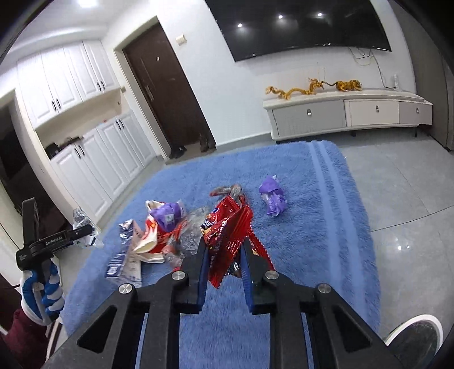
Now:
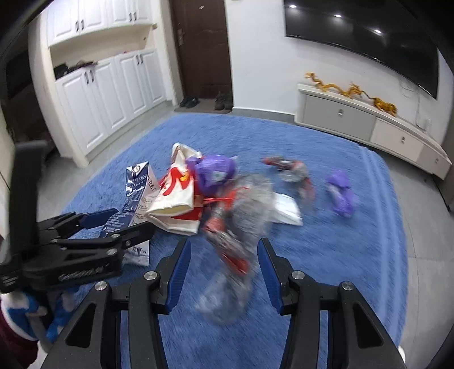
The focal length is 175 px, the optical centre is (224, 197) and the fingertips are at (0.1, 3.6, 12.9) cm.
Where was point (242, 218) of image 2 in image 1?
[186, 241]
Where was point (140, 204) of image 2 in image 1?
[132, 248]
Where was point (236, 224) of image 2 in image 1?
[183, 246]
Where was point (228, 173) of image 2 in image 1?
[175, 214]
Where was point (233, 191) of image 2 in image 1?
[180, 225]
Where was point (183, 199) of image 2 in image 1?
[151, 238]
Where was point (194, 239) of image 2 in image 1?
[166, 264]
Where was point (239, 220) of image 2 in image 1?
[184, 243]
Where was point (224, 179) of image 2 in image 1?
[173, 218]
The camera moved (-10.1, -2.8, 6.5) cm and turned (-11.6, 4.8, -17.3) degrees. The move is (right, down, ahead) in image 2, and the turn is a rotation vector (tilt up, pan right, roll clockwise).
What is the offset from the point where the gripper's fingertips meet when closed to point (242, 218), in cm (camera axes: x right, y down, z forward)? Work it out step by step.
Same point in image 1: (186, 241)
Lens distortion: small
Corrected for the turn = (186, 241) rotated by (11.6, -4.8, 17.3) degrees = (165, 190)
Parallax in x = 165 - 242 = -77 px
Pixels from centre = 165 - 224 = -59 px
Depth = (focal length · move right - pixels from centre · move ahead) / parallax = (175 · (-10.1) - (-59) · 6.5) / (-77) = (-1767.5 - (-383.5)) / (-77) = -1384 / (-77) = 18.0 cm
Right of the camera = (x - centre x) · depth / focal length = (242 - 224) · 18.0 / 175 = 1.9 cm
Down from the camera = (y - centre y) · depth / focal length = (218 - 197) · 18.0 / 175 = 2.2 cm
From the fingertips = (right, down, depth) - fingertips = (1.9, 2.2, 18.0) - (0.1, 3.6, 12.9) = (1.8, -1.4, 5.1) cm
Is that point where the fingertips would close? no
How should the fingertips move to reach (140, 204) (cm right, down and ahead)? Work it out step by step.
Same point in image 1: (132, 248)
Lens distortion: too large to triangulate
Depth by eye ≈ 18.0 cm
Right of the camera ≈ -9.3 cm
Down from the camera ≈ 0.8 cm
From the fingertips = (right, down, depth) - fingertips = (-9.3, 0.8, 18.0) - (0.1, 3.6, 12.9) = (-9.4, -2.8, 5.1) cm
Is that point where the fingertips would close? no
